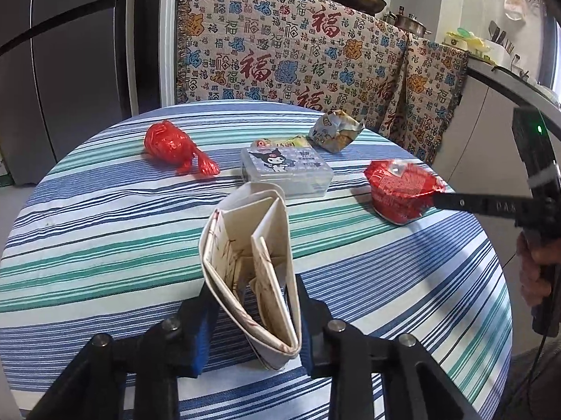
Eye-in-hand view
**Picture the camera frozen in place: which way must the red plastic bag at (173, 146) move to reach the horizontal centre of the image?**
right

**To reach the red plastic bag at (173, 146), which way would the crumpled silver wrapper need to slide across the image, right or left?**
left

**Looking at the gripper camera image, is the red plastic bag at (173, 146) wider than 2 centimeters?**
yes

